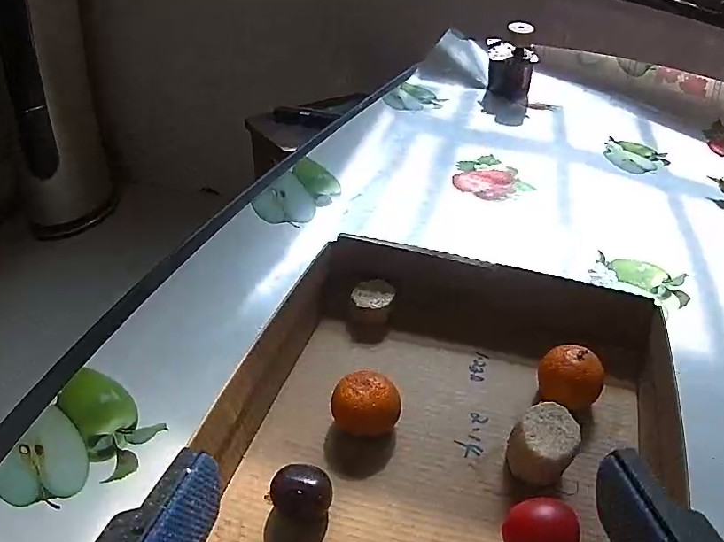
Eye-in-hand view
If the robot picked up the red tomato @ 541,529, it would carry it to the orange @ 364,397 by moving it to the left in the frame.
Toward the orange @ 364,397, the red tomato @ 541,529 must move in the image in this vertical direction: up.
